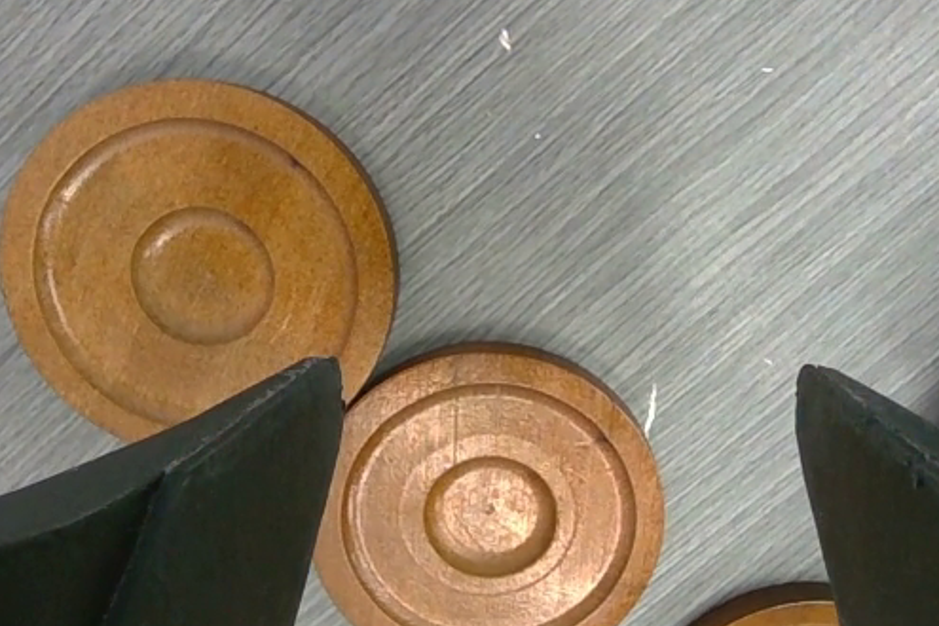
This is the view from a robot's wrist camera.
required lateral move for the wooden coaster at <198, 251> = left
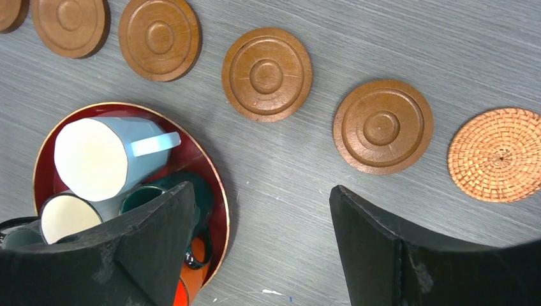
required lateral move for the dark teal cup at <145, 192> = left
